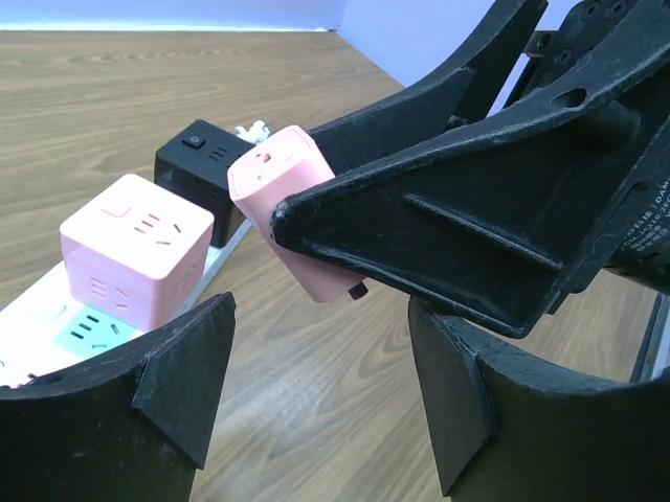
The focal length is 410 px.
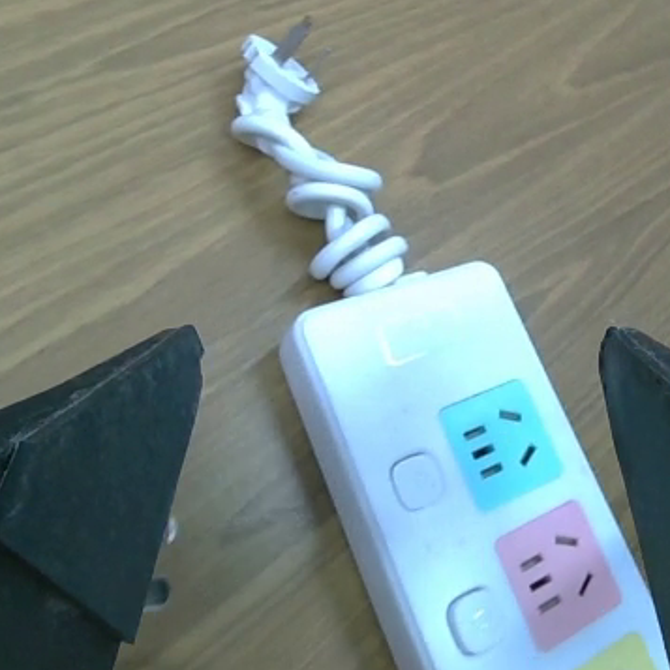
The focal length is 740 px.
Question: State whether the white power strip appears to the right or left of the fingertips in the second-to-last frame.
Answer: left

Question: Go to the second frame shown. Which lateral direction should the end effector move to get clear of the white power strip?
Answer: left

